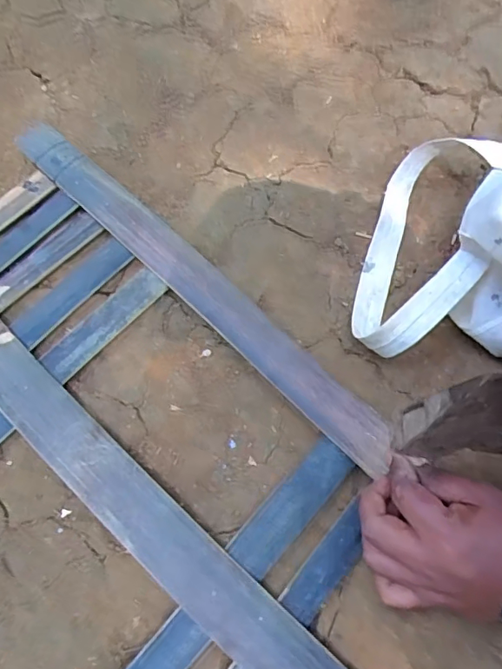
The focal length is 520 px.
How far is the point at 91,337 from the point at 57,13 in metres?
0.39

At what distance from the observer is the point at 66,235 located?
47.9 centimetres

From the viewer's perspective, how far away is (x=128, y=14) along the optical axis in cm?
58.3

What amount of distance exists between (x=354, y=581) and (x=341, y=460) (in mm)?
89

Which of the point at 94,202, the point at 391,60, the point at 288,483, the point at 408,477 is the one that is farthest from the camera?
the point at 391,60

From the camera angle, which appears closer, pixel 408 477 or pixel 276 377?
pixel 408 477

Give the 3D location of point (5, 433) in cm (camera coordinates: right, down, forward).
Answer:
(-19.6, 8.0, 41.7)

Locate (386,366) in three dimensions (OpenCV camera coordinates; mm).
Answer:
(118, 28, 456)

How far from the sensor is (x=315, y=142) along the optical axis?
1.722 feet

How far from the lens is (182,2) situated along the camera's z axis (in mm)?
587

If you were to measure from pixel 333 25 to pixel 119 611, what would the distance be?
613 mm

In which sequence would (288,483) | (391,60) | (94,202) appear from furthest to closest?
(391,60) > (94,202) > (288,483)

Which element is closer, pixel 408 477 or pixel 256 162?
pixel 408 477

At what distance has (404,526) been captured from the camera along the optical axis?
1.171ft

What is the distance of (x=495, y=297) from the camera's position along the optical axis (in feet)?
1.42

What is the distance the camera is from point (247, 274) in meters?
0.47

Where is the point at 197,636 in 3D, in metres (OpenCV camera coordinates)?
(-0.037, 0.210, 0.362)

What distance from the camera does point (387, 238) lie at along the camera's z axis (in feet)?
1.61

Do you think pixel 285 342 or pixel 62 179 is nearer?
pixel 285 342

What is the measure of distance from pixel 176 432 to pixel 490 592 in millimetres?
252

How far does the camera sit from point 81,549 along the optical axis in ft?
1.30

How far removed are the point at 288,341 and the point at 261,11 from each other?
0.40 metres

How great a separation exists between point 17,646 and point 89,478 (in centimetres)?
12.4
